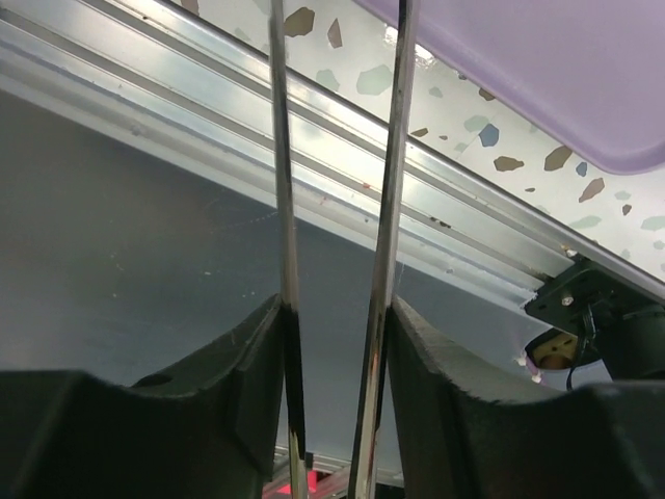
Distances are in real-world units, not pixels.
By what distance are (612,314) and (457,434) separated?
36.3 cm

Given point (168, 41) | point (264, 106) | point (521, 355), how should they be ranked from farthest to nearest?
point (521, 355) → point (264, 106) → point (168, 41)

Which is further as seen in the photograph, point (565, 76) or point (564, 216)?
point (564, 216)

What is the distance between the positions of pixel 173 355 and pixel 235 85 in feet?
0.989

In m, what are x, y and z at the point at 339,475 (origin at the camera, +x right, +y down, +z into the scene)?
(-0.003, 0.371, 0.686)

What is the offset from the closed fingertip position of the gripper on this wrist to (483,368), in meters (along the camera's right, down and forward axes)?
(0.031, 0.005, -0.065)

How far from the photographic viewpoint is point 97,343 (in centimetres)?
40.8

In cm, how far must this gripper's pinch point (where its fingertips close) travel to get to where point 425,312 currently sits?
23.4

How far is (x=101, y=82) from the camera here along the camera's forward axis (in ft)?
0.736

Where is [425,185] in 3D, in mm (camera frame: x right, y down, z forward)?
(57, -47, 273)

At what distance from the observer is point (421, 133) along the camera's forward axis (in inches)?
9.75

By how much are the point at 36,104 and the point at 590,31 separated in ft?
0.994

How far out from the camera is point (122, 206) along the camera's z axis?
0.285 metres

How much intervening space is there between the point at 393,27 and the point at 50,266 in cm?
31.6

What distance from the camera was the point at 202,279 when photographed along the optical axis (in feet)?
1.110

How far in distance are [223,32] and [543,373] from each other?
435 millimetres

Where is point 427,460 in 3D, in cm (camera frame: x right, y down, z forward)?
(1.8, 4.2, 8.3)

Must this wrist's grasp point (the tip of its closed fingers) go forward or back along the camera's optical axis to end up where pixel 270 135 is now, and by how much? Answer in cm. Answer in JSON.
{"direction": "forward", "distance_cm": 9.7}

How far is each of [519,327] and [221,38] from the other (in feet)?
1.123

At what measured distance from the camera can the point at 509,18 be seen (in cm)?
19.8

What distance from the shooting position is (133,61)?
21.7 centimetres

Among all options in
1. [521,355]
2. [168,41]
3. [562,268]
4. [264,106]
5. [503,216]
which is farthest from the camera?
[521,355]

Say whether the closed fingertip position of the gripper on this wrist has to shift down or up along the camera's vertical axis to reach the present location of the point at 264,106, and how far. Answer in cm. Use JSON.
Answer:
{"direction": "up", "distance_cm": 10.4}

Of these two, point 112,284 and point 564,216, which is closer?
point 564,216

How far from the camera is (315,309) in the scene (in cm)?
36.7

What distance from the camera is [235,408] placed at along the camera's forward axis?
0.071 meters

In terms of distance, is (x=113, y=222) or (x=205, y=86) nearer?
(x=205, y=86)
